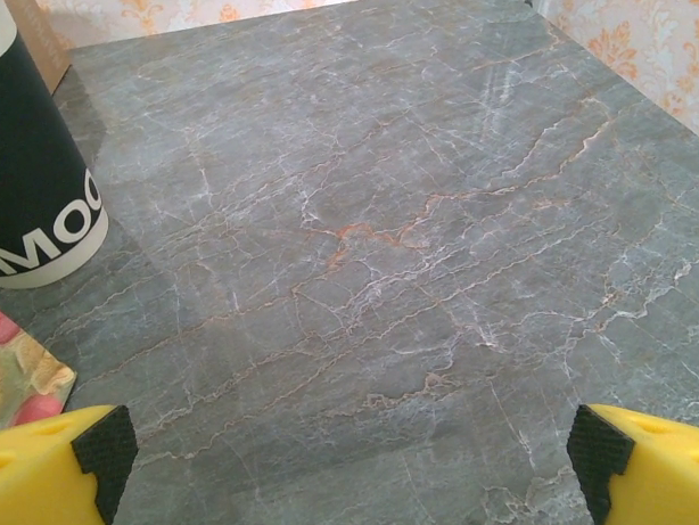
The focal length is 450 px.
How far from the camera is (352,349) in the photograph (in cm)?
17.6

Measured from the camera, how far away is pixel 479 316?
0.183 metres

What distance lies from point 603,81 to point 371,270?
217 mm

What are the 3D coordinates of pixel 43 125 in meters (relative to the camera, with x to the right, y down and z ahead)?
(-0.120, -0.054, 0.172)

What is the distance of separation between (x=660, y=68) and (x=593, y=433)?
343mm

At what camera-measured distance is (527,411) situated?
6.20 inches

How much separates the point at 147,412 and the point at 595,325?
0.580ft

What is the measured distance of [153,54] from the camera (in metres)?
0.340

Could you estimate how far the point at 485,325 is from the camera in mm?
180

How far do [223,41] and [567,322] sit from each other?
12.67 inches

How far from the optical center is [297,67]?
31.6 cm

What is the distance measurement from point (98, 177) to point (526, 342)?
239 mm

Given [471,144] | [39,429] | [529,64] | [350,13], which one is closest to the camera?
[39,429]

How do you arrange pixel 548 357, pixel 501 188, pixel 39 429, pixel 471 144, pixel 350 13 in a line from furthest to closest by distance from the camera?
pixel 350 13 → pixel 471 144 → pixel 501 188 → pixel 548 357 → pixel 39 429

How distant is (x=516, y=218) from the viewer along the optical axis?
216mm

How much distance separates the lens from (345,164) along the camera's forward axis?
0.247m

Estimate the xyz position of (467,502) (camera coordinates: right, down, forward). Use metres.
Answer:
(0.037, 0.076, 0.141)

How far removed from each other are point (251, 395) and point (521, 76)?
265 mm

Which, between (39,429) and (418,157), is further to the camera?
(418,157)

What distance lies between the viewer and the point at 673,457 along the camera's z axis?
6.7 cm

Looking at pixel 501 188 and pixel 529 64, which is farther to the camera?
pixel 529 64

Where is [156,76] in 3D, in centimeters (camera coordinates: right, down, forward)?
(-14.0, -13.4, 31.8)

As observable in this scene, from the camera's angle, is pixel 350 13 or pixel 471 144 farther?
pixel 350 13
